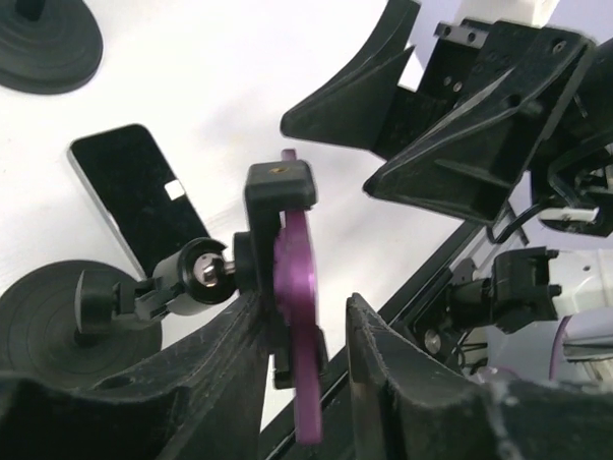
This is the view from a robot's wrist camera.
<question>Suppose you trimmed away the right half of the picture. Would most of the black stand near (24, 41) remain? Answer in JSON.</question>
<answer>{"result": "yes"}</answer>
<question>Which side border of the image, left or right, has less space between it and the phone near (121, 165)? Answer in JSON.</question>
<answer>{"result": "left"}</answer>
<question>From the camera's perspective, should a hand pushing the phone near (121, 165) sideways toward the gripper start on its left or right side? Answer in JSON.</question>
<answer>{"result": "left"}</answer>
